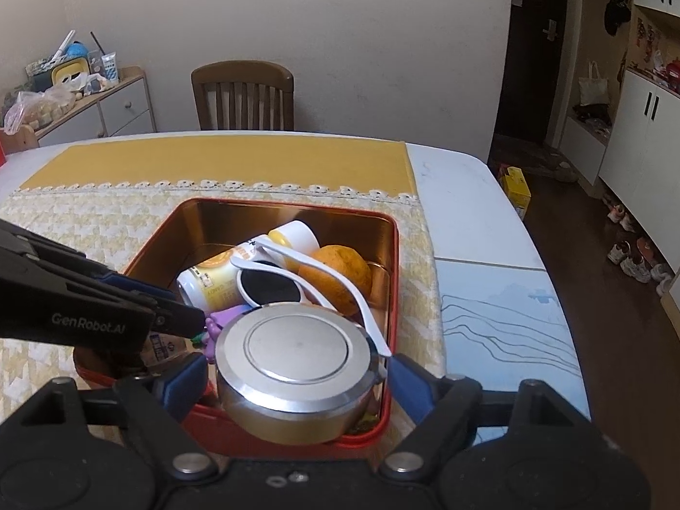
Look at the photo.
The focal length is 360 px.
The yellow patterned cloth @ (103,221) is the destination. Which way should the round metal container @ (297,369) be pushed: left or right?
=> left
Does the round metal container @ (297,369) have a width smaller than 10 centimetres?
=> Yes.
To bring the round metal container @ (297,369) over to the yellow patterned cloth @ (103,221), does the robot need to move it down or up in the image?
=> up
With respect to the camera, is the yellow patterned cloth @ (103,221) moved farther or closer when it's brought to the round metal container @ (297,369)?
=> closer
